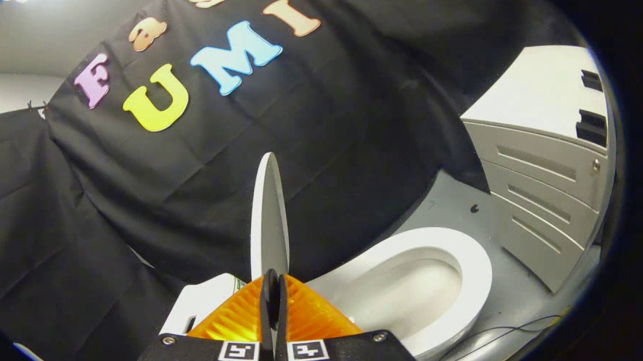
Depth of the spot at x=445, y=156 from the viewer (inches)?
~49.6 inches.
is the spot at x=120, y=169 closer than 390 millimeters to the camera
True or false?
False.
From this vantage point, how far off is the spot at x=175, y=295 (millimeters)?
~888 millimeters.
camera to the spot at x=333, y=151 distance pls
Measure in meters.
~1.082 meters.
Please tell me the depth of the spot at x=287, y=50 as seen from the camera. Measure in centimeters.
~93.5 centimeters.
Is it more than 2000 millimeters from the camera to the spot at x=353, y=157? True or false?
False.
